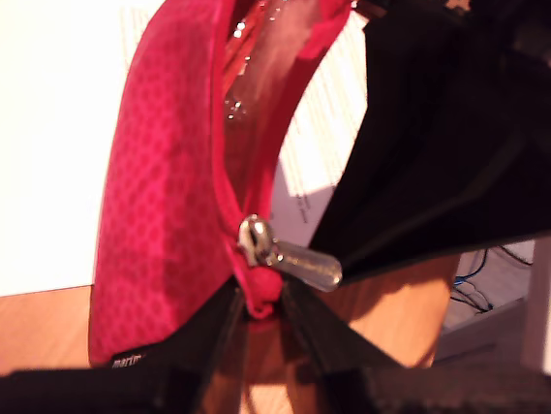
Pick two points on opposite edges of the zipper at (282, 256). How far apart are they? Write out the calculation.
Physical span: about 3.0 cm
Opposite edges: (239, 233), (336, 285)
Span in pixels = sqrt((336 - 239)^2 + (285 - 233)^2) = 110 px
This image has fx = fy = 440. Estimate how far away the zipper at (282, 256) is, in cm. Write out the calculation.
Distance from the camera = focal length * physical span / span in pixels = 440 * 3.0 / 110 = 12.0 cm
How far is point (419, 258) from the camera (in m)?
0.138
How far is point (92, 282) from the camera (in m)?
0.224
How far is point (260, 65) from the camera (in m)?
0.150
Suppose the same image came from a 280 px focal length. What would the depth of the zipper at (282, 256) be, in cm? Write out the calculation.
Distance from the camera = focal length * physical span / span in pixels = 280 * 3.0 / 110 = 7.6 cm
